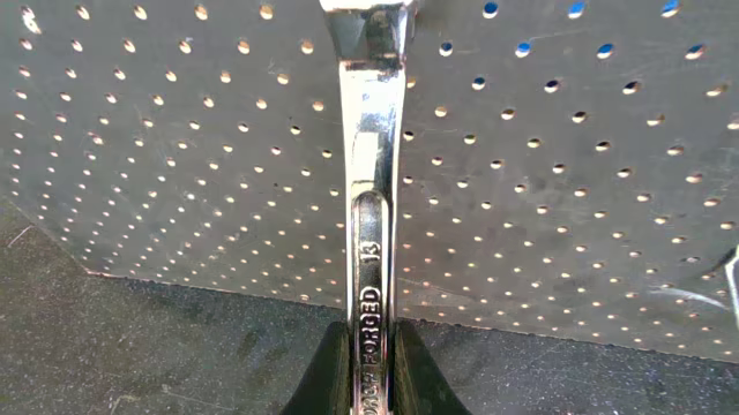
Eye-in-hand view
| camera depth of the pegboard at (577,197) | 169 millimetres |
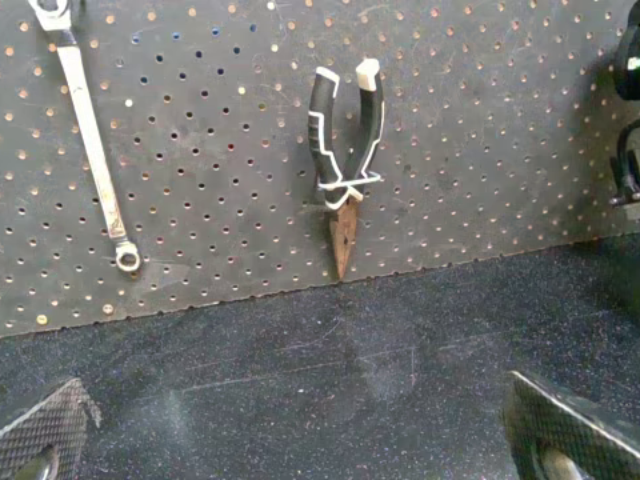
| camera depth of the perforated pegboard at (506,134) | 364 millimetres |
